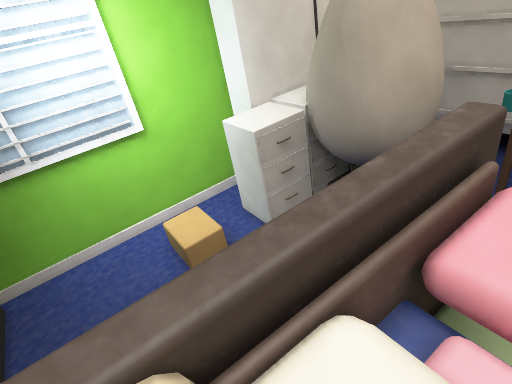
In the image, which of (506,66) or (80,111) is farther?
(506,66)

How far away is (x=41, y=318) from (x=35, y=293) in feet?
0.968

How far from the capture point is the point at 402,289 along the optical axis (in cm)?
60.9

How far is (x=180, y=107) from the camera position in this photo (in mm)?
2491

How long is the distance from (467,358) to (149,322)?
45.5 centimetres

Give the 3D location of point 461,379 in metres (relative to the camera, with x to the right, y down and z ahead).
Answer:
(0.287, 0.262, 0.443)

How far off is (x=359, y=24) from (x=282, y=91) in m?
0.891

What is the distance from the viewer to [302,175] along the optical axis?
239.7cm

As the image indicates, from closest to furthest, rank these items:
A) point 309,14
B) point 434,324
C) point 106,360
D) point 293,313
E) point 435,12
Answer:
point 106,360 < point 293,313 < point 434,324 < point 435,12 < point 309,14

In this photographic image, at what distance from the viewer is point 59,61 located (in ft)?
6.337

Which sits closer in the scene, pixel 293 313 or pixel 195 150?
pixel 293 313

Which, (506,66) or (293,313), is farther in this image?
(506,66)

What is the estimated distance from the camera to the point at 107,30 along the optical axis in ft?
6.682

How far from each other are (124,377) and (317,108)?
6.636 ft

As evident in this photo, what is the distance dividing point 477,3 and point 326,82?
1434 millimetres

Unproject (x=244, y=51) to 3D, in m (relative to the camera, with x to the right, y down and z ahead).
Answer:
(-0.082, -0.996, 2.250)

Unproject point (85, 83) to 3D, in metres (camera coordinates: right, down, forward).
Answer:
(-1.101, -0.701, 2.049)

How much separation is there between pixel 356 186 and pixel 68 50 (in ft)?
6.855

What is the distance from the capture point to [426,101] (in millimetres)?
1941

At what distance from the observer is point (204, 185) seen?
9.414 feet

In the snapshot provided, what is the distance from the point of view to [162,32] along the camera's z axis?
7.314ft

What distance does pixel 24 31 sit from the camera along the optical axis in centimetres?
179.2

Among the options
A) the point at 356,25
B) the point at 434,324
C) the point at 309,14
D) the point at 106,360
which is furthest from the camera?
the point at 309,14
